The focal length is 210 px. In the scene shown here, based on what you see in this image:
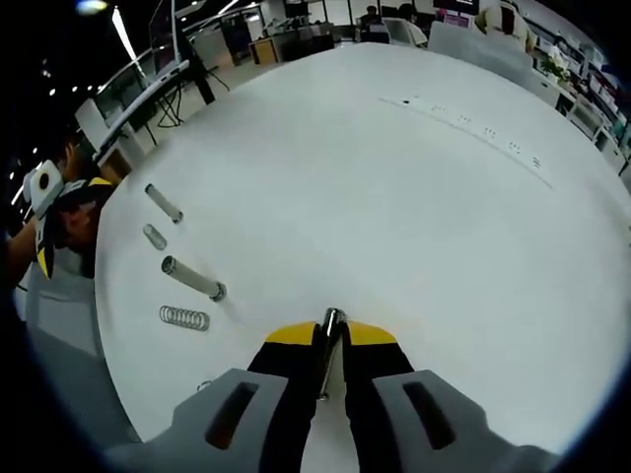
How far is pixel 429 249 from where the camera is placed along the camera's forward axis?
139 mm

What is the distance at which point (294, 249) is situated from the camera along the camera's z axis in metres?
0.158

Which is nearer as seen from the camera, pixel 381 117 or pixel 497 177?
pixel 497 177

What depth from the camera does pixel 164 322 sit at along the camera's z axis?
0.455 ft

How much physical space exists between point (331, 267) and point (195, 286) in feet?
0.321

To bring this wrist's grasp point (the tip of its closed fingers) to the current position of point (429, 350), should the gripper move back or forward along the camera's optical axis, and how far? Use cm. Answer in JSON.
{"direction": "back", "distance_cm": 2.2}

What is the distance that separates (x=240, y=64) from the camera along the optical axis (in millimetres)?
4146

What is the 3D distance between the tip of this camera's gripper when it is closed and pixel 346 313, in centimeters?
1.4

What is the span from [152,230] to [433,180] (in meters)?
0.317

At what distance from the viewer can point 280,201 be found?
0.612 feet

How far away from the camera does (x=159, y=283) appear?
16.2 cm

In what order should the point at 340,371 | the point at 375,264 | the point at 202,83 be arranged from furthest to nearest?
the point at 202,83 → the point at 375,264 → the point at 340,371

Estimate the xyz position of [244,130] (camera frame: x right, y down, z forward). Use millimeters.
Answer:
(-126, -159, 283)

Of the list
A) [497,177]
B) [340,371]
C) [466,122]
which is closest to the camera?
[340,371]

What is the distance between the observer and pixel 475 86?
308 millimetres

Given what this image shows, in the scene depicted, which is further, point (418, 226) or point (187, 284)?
point (418, 226)

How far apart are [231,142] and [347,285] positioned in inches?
10.47

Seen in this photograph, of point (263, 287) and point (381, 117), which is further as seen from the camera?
point (381, 117)

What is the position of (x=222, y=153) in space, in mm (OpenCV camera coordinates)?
(-146, -113, 258)

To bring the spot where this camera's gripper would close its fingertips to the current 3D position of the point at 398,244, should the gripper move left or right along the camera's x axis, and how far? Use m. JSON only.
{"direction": "right", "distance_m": 0.050}

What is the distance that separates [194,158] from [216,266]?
0.221 meters

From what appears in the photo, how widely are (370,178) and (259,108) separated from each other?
27.5 cm

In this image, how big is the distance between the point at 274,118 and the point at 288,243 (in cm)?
22.7

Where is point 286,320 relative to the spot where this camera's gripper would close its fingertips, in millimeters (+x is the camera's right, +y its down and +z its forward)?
(-30, -2, 5)

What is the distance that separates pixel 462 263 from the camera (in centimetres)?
12.8

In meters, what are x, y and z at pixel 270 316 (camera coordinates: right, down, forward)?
(-0.037, 0.059, 0.133)

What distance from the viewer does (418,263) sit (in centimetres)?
13.5
